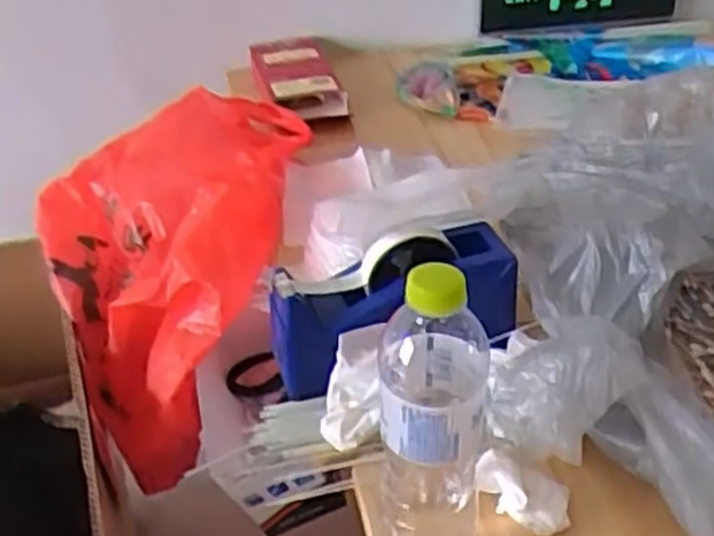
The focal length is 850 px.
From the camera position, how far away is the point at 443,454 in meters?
0.484

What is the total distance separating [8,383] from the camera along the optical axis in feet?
3.482

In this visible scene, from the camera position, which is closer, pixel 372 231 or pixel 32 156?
pixel 372 231

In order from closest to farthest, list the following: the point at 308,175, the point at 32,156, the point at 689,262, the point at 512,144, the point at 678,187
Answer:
the point at 689,262
the point at 678,187
the point at 308,175
the point at 512,144
the point at 32,156

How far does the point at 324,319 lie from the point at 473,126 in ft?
1.596

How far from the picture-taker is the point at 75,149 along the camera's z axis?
1.187m

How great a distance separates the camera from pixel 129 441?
2.812 ft

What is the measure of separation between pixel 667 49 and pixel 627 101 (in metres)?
0.356

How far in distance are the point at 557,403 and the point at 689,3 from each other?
1419 mm

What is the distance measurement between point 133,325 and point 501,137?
1.711 feet

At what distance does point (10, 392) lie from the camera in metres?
1.073

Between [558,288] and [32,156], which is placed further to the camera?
[32,156]

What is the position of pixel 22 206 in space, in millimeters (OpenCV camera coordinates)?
(-480, -89, 1251)

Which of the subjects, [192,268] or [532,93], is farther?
[532,93]

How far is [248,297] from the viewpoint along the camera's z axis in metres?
0.814

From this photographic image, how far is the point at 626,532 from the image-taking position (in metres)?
0.571

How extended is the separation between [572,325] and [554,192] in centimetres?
22.3

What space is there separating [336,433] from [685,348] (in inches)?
12.30

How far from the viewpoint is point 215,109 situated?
1.035 m

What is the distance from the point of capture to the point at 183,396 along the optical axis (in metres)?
0.784

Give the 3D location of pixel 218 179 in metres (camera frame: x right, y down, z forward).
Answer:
(-0.136, -0.087, 0.847)

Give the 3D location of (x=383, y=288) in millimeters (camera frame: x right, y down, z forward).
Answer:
(21, 16, 668)

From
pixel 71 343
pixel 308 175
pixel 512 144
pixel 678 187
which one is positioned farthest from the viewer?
pixel 512 144
